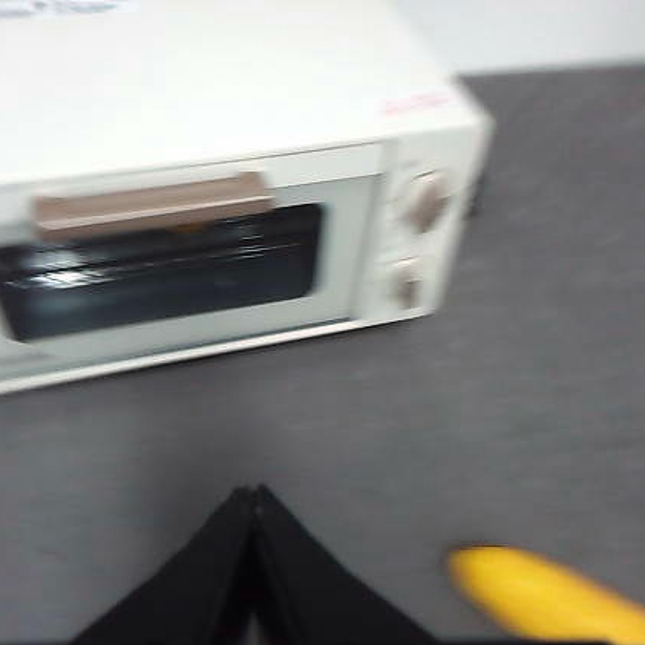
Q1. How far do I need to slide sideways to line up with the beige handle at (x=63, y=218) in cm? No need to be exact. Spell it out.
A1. Left ten centimetres.

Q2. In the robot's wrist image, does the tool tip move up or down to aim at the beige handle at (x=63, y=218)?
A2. Up.

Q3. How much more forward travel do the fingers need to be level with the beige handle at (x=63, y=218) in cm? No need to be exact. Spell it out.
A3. Twenty-eight centimetres.

